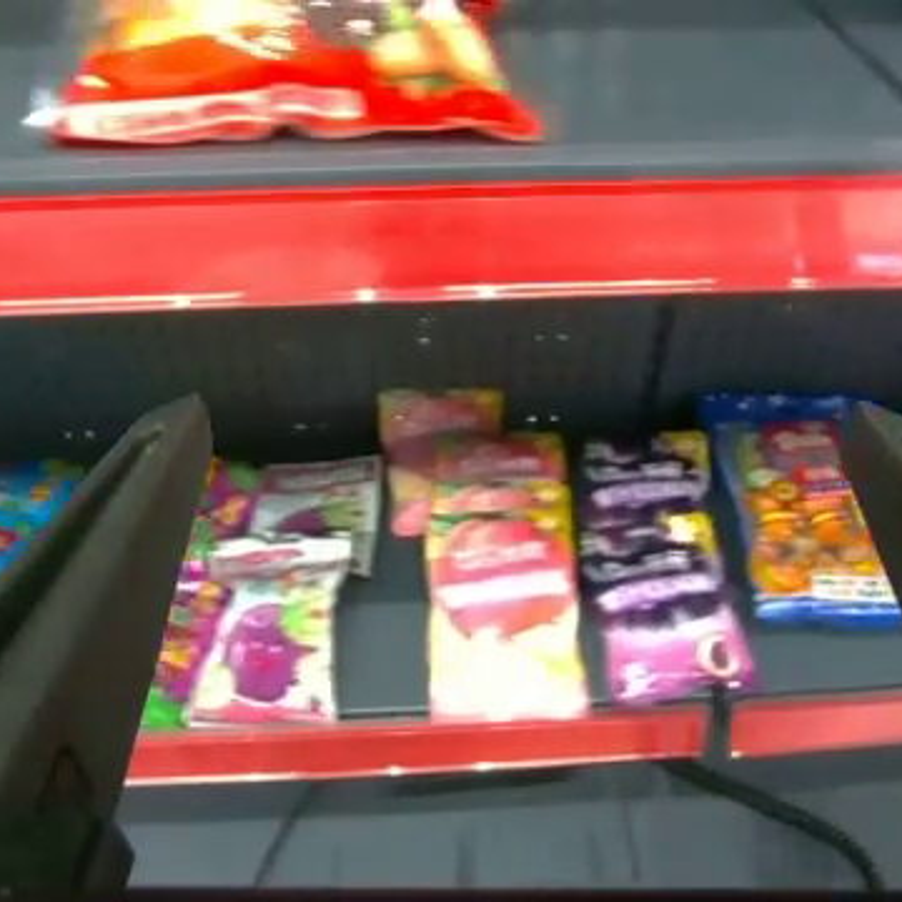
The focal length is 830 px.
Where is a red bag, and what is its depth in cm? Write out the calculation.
Location: (206, 71)
Edges: (78, 72), (499, 72)
Size in the image = 499 - 78 = 421 px
True size ≈ 15.4 cm
Depth = focal length × true size / size in the image = 830 × 15.4 / 421 = 30.4 cm
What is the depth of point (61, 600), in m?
0.084
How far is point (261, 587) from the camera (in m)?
0.629
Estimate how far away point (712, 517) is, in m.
0.690
